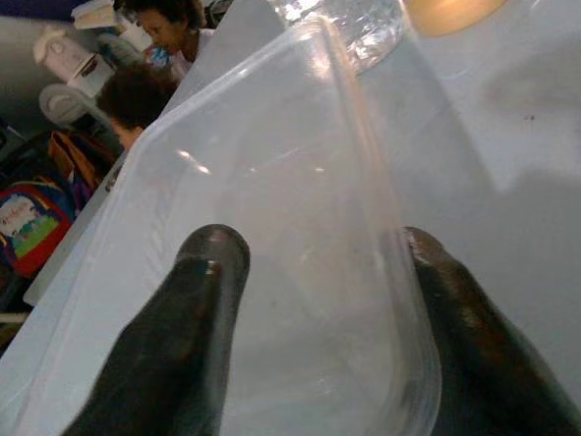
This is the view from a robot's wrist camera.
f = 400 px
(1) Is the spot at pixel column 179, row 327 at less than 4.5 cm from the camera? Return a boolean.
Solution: false
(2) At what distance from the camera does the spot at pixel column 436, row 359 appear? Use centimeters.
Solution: 7 cm
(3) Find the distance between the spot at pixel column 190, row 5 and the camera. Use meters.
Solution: 1.13 m
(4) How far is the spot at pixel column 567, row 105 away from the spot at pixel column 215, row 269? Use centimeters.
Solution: 12 cm
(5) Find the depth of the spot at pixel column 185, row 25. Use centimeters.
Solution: 114 cm
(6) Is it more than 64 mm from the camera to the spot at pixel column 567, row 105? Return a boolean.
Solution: true
